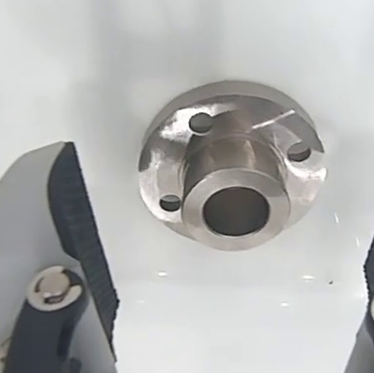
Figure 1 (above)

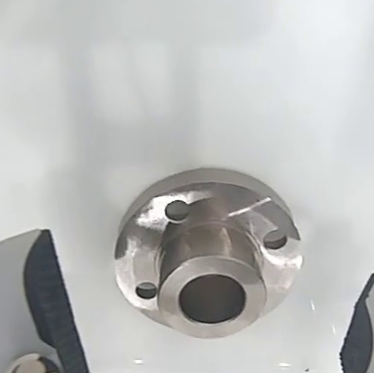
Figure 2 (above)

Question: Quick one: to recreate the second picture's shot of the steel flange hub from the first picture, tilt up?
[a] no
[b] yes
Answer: b

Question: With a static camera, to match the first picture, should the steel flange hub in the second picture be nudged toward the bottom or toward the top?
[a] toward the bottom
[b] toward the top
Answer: b

